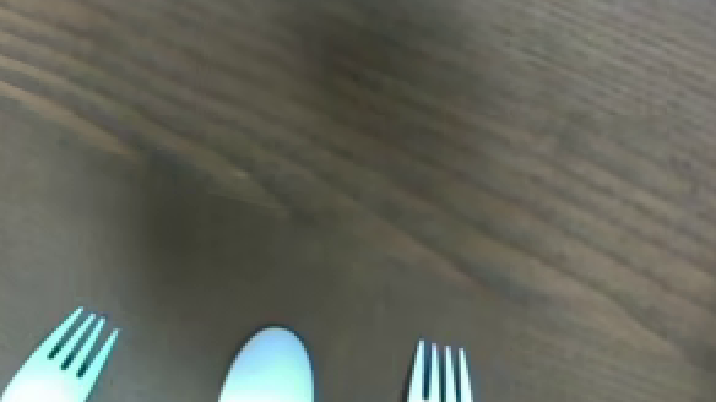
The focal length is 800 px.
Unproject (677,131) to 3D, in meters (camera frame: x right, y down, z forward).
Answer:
(0.128, -0.028, 0.361)

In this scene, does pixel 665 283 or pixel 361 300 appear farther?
pixel 665 283

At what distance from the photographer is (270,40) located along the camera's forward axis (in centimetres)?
33.0

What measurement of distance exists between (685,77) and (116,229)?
0.246 meters

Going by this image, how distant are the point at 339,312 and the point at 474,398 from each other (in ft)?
0.193

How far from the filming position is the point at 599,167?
0.347 meters

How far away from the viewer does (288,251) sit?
1.004ft

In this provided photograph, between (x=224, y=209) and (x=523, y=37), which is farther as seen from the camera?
(x=523, y=37)

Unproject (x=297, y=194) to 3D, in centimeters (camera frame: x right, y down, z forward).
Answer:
(-2.5, -0.2, 31.4)

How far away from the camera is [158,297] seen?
289mm

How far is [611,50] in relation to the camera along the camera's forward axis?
1.197 ft

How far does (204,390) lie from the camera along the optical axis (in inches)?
11.16

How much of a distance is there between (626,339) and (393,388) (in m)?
0.094

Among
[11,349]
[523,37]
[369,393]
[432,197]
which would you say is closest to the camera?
[11,349]

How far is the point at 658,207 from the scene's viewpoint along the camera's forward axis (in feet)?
1.142

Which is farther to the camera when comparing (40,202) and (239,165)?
(239,165)

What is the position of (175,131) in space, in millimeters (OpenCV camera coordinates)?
(-72, -28, 309)

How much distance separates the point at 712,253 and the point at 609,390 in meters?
0.073

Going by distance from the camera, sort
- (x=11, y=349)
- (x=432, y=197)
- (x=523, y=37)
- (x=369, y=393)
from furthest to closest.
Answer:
(x=523, y=37) → (x=432, y=197) → (x=369, y=393) → (x=11, y=349)

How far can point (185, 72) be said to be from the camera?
0.317 metres

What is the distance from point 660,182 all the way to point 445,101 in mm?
93

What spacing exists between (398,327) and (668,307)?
108 mm

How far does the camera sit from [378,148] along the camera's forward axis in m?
0.327
